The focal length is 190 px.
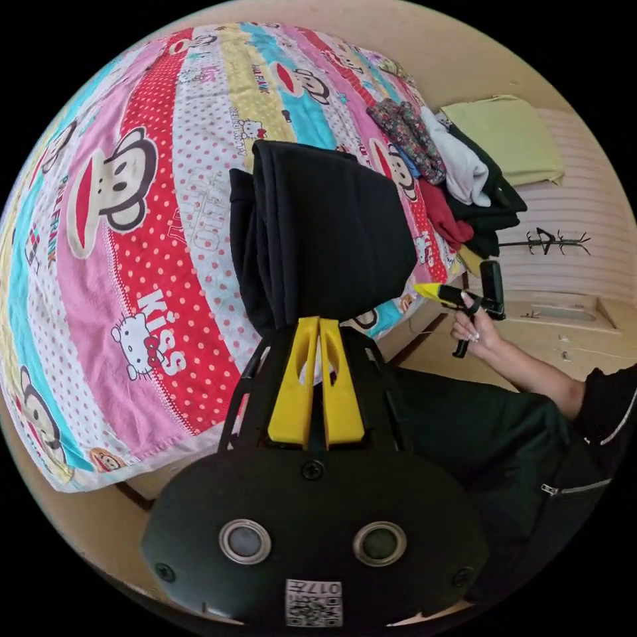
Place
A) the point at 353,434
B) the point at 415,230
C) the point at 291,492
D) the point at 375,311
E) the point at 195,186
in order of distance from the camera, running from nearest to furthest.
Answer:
the point at 291,492, the point at 353,434, the point at 195,186, the point at 375,311, the point at 415,230

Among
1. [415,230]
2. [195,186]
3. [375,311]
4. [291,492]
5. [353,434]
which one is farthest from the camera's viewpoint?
[415,230]

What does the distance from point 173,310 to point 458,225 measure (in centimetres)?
73.4

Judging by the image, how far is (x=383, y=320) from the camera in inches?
12.96

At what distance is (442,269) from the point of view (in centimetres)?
47.4

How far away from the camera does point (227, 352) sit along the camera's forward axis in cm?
20.7

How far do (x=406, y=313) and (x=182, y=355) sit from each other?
0.402 m

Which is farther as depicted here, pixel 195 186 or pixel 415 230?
pixel 415 230

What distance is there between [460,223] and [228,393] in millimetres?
737

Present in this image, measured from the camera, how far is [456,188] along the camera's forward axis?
37.2 centimetres

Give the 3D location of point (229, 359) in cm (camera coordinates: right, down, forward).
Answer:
(-11.1, 4.0, 20.8)

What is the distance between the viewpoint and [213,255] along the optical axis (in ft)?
0.633

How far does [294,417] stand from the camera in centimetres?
6.7

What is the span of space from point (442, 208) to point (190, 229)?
0.616m

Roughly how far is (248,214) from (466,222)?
647mm

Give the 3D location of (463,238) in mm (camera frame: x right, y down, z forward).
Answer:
(463, -283, 464)

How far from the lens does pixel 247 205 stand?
190 millimetres

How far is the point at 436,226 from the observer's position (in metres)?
0.445

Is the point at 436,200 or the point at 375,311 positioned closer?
the point at 375,311

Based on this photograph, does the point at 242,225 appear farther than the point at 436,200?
No

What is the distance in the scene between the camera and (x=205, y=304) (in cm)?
19.3

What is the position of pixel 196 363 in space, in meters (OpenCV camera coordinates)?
(-0.146, 0.044, 0.189)

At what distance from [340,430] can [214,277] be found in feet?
0.696
